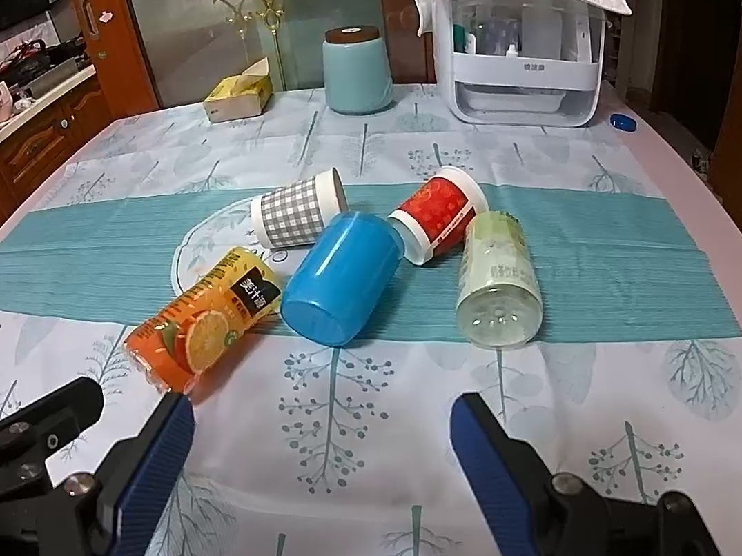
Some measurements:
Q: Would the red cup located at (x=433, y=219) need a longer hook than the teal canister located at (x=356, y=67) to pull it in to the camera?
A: no
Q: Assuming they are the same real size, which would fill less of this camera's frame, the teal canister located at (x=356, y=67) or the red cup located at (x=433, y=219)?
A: the teal canister
